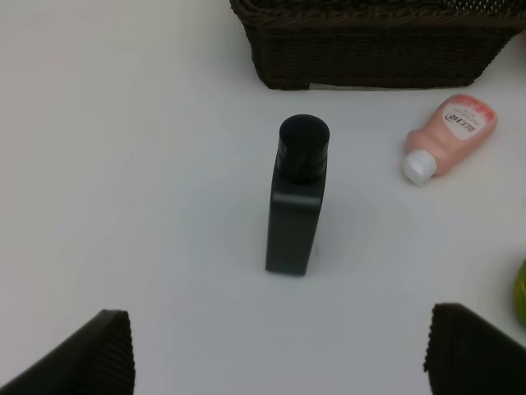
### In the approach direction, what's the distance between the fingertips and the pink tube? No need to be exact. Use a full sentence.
The pink tube lies ahead of the gripper tips, along the gripper axis, by 348 mm.

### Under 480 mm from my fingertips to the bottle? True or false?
True.

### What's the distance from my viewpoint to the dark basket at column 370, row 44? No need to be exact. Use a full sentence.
The distance between the camera and the dark basket comes out to 477 mm.

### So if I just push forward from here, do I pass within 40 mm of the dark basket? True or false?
False.

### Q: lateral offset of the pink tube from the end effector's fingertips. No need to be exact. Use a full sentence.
The lateral offset of the pink tube from the gripper fingertips is 169 mm right.

